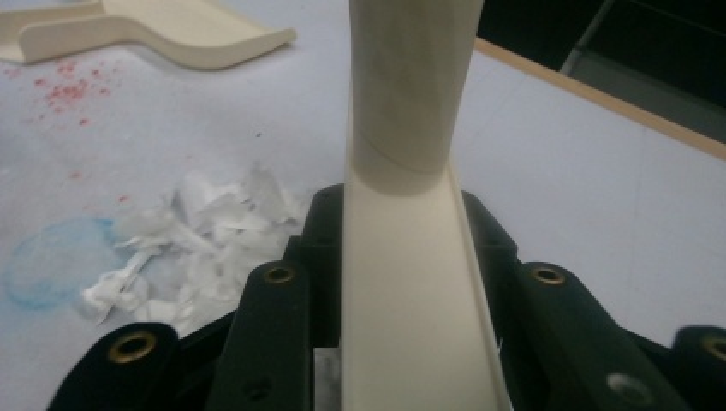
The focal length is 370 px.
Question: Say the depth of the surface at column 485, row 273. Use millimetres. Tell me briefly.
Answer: That's 80mm.

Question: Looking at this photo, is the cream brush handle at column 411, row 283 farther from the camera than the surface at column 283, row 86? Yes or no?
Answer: No.

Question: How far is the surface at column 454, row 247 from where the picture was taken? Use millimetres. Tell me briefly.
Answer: 82mm from the camera.

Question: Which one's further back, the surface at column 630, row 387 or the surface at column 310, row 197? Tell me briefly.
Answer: The surface at column 310, row 197, I'd say.

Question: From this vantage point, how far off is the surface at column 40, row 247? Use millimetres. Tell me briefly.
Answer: The surface at column 40, row 247 sits about 156mm away.

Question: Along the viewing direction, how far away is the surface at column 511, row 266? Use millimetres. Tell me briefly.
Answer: Roughly 77mm from the viewpoint.

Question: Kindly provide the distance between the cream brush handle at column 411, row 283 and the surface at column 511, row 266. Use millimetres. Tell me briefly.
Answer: About 21mm apart.

